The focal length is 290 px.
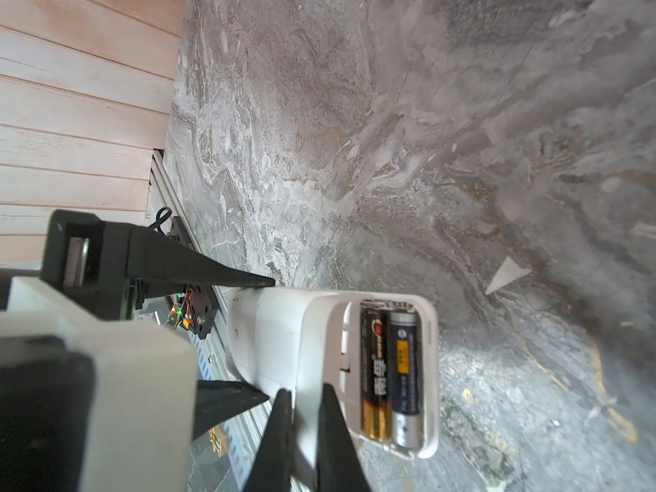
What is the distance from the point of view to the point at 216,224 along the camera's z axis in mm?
358

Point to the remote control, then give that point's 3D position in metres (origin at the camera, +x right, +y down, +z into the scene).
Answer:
[264,334], at (-0.034, 0.043, 0.150)

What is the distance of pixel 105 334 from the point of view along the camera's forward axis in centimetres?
5.8

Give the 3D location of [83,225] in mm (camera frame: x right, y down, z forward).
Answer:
(-97, -8, 105)

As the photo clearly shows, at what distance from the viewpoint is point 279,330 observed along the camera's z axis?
0.14 meters

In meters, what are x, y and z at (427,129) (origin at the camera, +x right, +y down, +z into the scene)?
(0.052, -0.059, 0.159)

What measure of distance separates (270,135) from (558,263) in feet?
0.75

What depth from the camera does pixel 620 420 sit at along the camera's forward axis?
11.4 cm

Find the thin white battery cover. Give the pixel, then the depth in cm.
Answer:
(311, 343), 10.4 cm

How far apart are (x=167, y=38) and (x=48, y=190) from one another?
361 millimetres

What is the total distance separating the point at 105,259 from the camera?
108mm

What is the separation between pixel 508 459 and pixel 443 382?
0.04 meters

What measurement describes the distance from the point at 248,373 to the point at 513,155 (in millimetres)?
165

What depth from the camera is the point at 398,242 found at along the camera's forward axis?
0.572 feet

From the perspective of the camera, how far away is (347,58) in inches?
7.70

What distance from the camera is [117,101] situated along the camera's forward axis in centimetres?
50.2

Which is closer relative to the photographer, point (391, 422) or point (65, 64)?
point (391, 422)

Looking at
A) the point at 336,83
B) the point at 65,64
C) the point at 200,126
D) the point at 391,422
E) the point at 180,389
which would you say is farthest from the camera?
the point at 65,64

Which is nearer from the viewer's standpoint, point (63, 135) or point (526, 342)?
point (526, 342)
